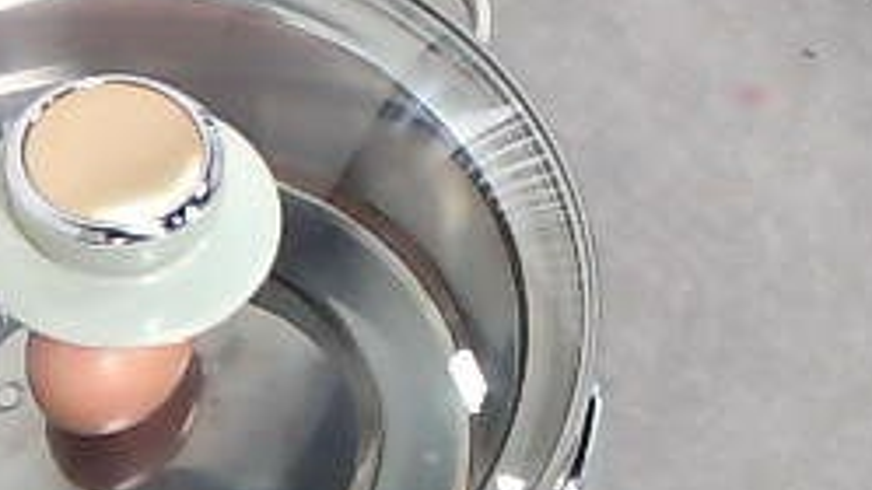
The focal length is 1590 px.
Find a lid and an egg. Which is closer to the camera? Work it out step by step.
Lid: at (225, 141), depth ≈ 37.4 cm
Egg: at (92, 390), depth ≈ 41.6 cm
Comparison: 37.4 < 41.6
Answer: lid
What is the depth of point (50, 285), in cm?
36.0
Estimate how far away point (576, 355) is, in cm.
42.8
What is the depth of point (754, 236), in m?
0.62
